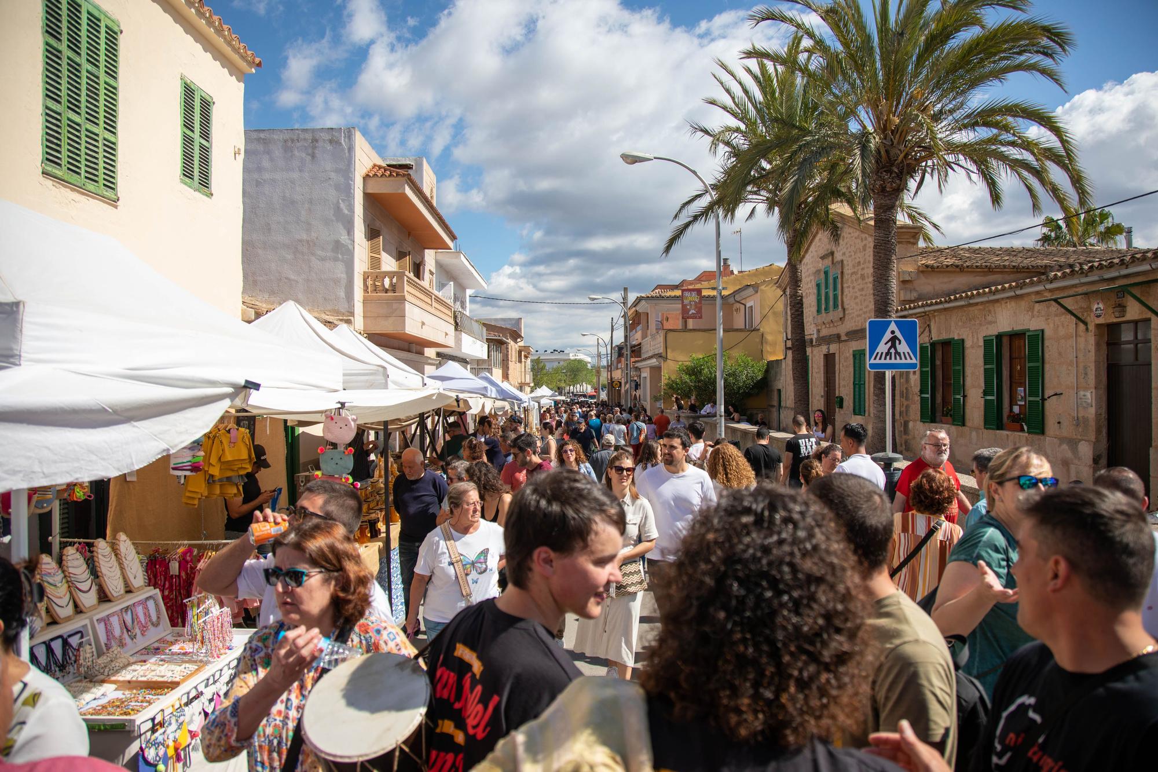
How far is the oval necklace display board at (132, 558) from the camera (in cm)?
469.9
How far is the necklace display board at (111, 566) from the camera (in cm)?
445.3
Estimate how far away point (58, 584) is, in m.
3.951
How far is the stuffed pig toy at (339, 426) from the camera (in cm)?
599.2
